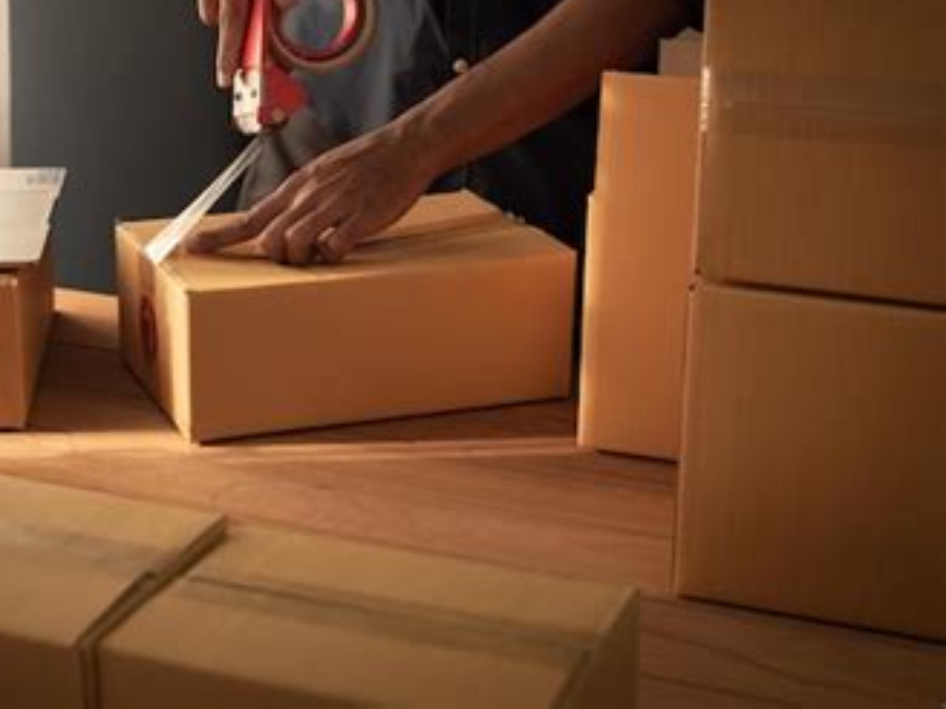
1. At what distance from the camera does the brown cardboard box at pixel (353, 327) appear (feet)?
6.8
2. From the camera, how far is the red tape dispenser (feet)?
7.1
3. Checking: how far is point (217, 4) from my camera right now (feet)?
7.4
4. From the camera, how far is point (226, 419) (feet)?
6.8
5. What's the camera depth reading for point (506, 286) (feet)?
6.9
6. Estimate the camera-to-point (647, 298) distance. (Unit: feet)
6.7
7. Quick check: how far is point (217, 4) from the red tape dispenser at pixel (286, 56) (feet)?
0.4
